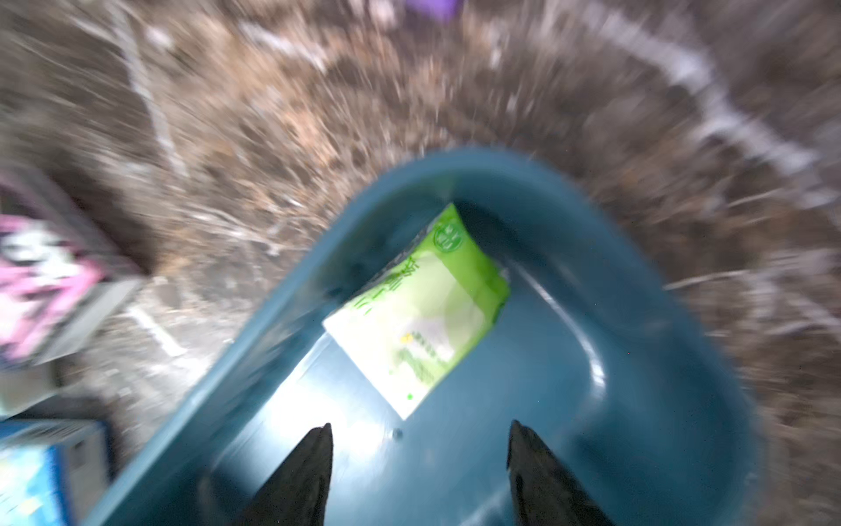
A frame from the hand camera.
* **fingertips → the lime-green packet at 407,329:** 3.8cm.
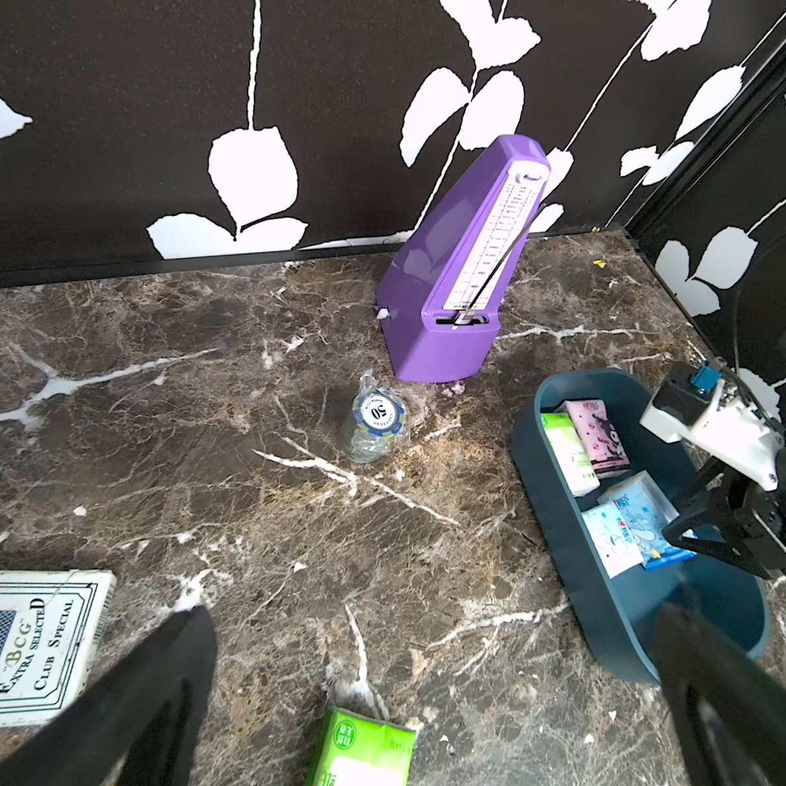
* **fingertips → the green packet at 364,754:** 21.2cm.
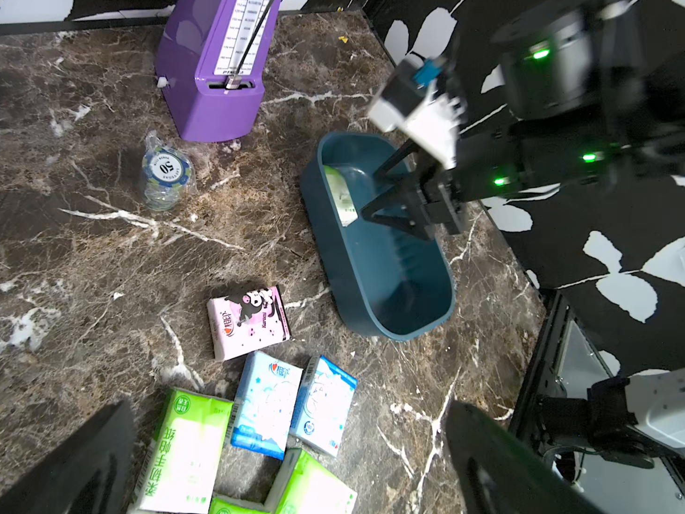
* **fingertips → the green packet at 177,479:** 19.9cm.
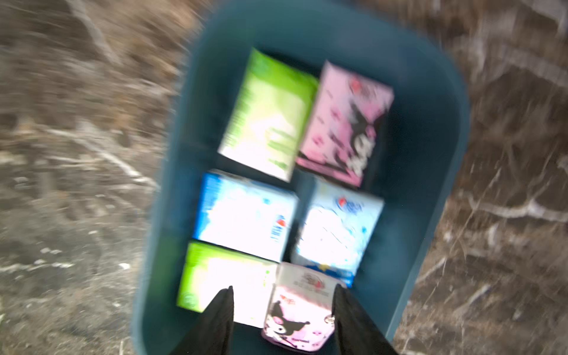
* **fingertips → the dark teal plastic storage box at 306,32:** 14.2cm.
